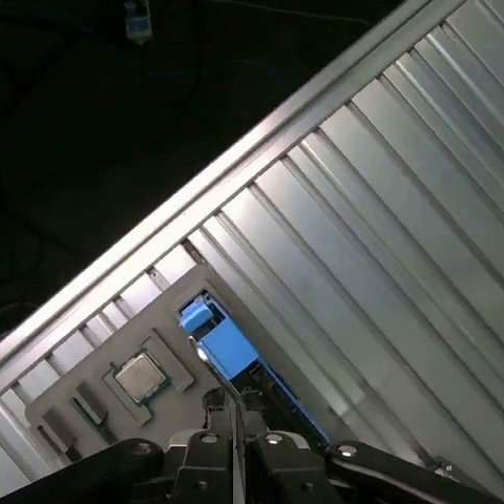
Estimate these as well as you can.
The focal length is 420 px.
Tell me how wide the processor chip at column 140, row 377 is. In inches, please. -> 1.3 in
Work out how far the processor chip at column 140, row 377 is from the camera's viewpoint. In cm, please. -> 34.8 cm
